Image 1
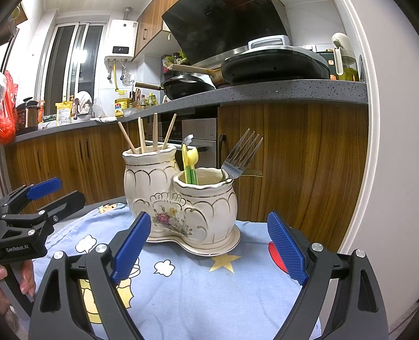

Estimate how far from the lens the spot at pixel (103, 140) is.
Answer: ~115.8 centimeters
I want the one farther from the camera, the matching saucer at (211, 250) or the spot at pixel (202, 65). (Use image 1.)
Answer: the spot at pixel (202, 65)
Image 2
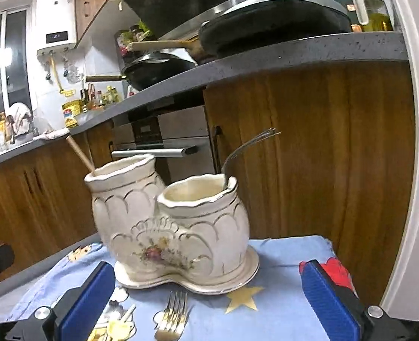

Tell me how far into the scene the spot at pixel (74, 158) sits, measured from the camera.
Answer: ~124.8 centimeters
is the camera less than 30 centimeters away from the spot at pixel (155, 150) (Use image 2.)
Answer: no
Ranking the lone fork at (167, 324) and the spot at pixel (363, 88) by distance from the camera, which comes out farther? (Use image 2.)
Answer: the spot at pixel (363, 88)
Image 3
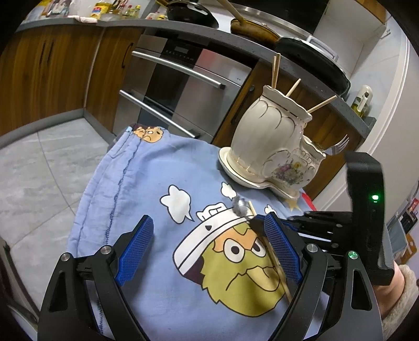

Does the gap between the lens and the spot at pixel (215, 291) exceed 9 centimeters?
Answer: yes
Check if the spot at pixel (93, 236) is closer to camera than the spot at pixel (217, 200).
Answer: yes
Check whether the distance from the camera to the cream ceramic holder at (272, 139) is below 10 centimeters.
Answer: no
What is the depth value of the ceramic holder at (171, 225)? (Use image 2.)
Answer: ~20.9 centimeters
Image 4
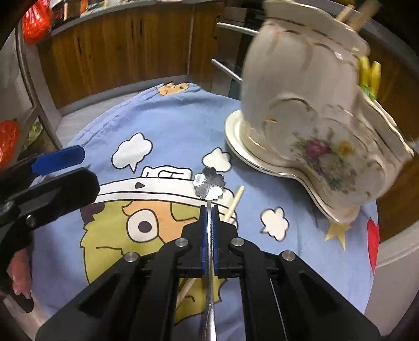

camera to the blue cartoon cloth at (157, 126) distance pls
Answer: ~17.5 centimeters
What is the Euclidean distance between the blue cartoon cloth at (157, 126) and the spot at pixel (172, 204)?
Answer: ~9.6 centimeters
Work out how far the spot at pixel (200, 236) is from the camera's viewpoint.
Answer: ~8.7 centimeters
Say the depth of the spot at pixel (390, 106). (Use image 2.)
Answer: ~25.3 centimeters
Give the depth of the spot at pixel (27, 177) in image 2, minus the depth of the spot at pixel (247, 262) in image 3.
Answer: 88.0 centimeters
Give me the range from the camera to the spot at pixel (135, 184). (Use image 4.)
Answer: ~13.5 centimeters
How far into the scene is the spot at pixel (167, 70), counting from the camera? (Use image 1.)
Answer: ~143.4 centimeters
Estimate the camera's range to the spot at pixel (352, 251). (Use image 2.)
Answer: ~35.5 centimeters
